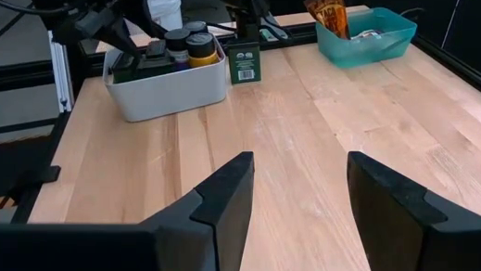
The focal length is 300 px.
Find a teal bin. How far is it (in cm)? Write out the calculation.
Location: (357, 52)
Opposite edges: (318, 47), (416, 25)
Apparent span = √((416 − 318)² + (47 − 25)²) = 100 px
Physical span ≈ 20.4 cm
Depth = focal length × physical span / apparent span = 300 × 20.4 / 100 = 61.2 cm
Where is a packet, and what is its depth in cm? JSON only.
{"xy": [326, 6], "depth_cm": 61.8}
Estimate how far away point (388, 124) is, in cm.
48.0
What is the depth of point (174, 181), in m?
0.40
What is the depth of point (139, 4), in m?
0.44
